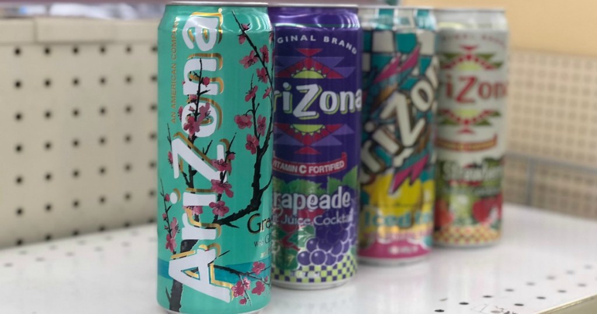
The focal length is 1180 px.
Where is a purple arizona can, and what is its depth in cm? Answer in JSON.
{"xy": [315, 143], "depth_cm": 80.5}
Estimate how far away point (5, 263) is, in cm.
88.6
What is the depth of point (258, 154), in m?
0.762
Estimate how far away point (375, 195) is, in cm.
88.5
